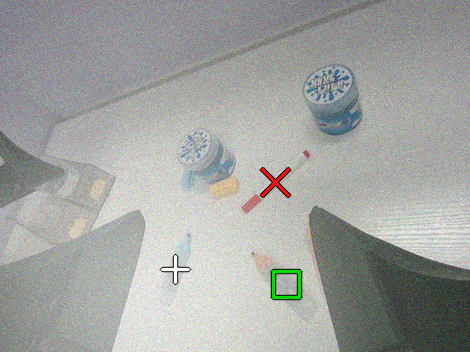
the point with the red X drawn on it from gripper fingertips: 26.6 cm
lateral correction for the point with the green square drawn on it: right 6.4 cm
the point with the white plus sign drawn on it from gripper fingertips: 30.6 cm
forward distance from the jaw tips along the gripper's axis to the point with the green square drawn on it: 4.1 cm
